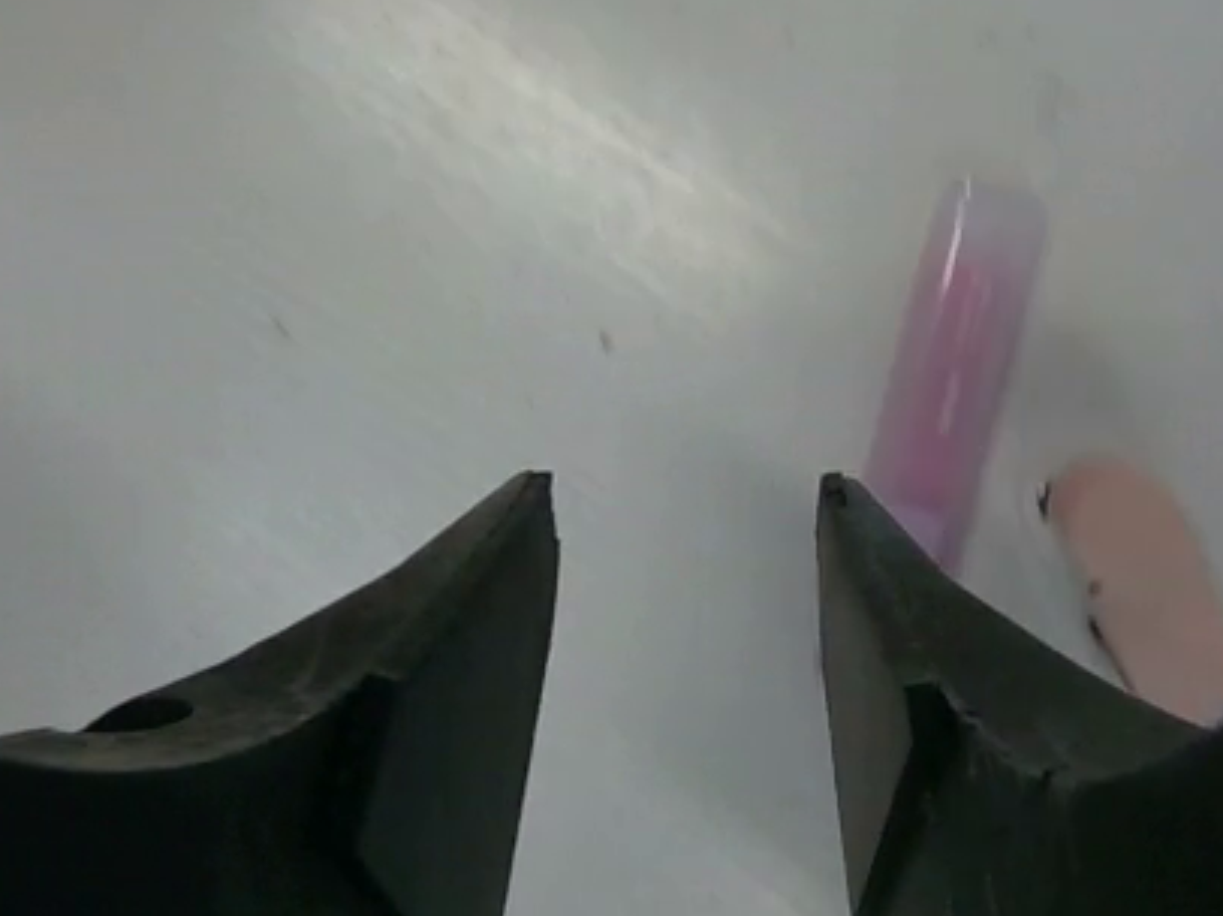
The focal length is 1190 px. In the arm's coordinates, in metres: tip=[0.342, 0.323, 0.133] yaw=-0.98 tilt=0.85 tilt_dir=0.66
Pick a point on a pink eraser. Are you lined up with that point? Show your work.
Pink eraser: at (1149, 589)
Spot straight below the gripper: (749, 424)
Error right in the picture ~ 0.081 m
Error up in the picture ~ -0.029 m
Picture right, in the arm's axes = (cos(yaw), sin(yaw)) = (cos(-0.98), sin(-0.98)) = (0.557, -0.830)
Picture up, in the arm's axes = (-sin(yaw), cos(yaw)) = (0.830, 0.557)
Move = error right * picture right + error up * picture up = 0.081 * (0.557, -0.830) + (-0.029) * (0.830, 0.557) = (0.021, -0.083) m
Goal = tip + move = (0.342, 0.323) + (0.021, -0.083) = (0.363, 0.240) m
Length of the move = sqrt(0.021**2 + (-0.083)**2) = 0.086 m
Lined up (within 0.02 m)? 0.086 >= 0.02, so no
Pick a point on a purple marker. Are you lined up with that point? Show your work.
Purple marker: at (953, 363)
Spot straight below the gripper: (749, 424)
Error right in the picture ~ 0.046 m
Error up in the picture ~ 0.014 m
Picture right, in the arm's axes = (cos(yaw), sin(yaw)) = (cos(-0.98), sin(-0.98)) = (0.557, -0.830)
Picture up, in the arm's axes = (-sin(yaw), cos(yaw)) = (0.830, 0.557)
Move = error right * picture right + error up * picture up = 0.046 * (0.557, -0.830) + 0.014 * (0.830, 0.557) = (0.037, -0.030) m
Goal = tip + move = (0.342, 0.323) + (0.037, -0.030) = (0.379, 0.293) m
Length of the move = sqrt(0.037**2 + (-0.030)**2) = 0.048 m
Lined up (within 0.02 m)? 0.048 >= 0.02, so no
